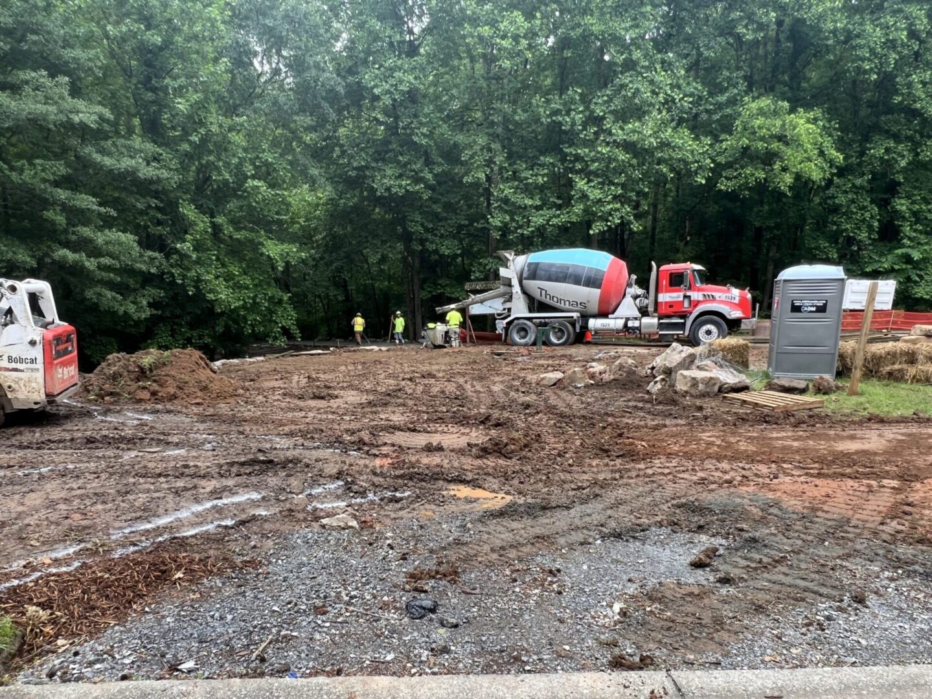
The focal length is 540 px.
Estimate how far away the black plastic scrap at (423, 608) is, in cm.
334.2
